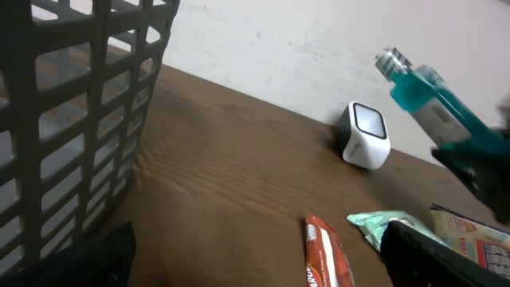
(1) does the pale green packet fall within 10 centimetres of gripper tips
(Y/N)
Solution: N
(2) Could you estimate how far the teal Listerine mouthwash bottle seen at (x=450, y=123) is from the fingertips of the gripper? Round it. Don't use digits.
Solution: Thirty centimetres
